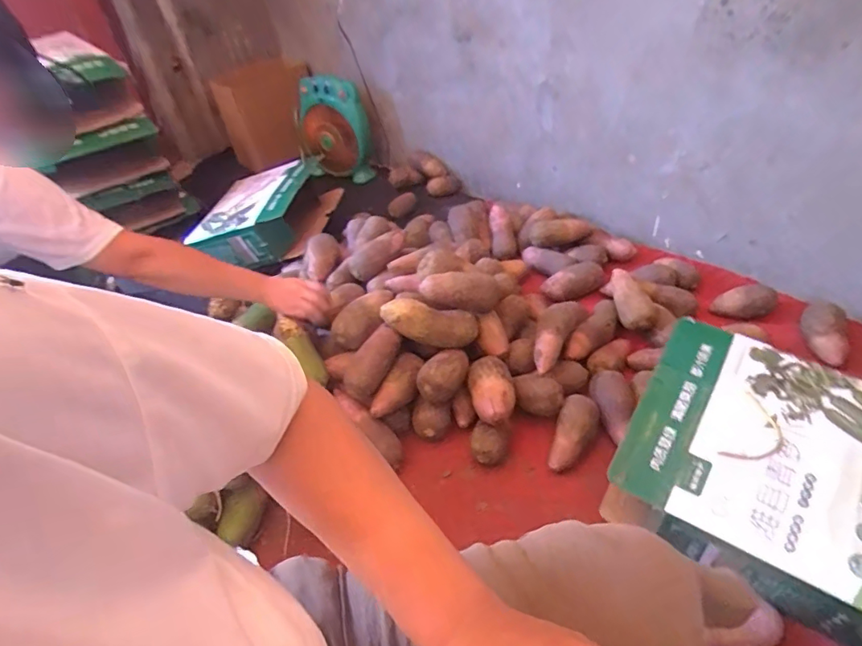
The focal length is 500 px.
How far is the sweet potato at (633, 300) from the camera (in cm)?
114.2
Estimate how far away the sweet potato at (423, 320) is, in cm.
99.3
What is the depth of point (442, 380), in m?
0.941
